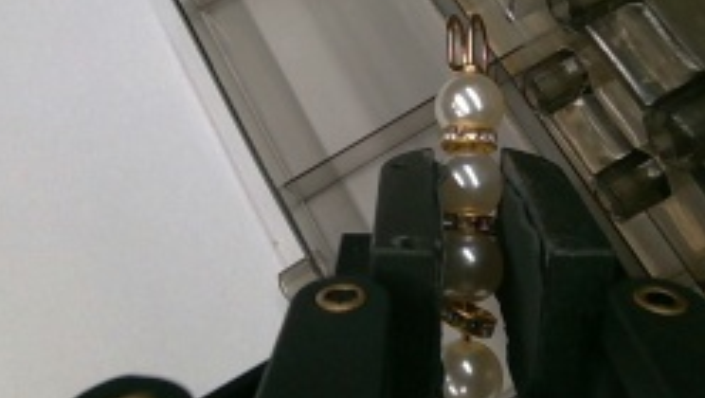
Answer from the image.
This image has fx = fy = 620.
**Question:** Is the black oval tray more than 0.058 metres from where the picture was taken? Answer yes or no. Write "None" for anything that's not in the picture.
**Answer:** None

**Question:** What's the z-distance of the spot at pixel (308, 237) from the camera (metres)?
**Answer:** 0.174 metres

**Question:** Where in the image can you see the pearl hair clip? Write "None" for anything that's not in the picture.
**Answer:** (464, 226)

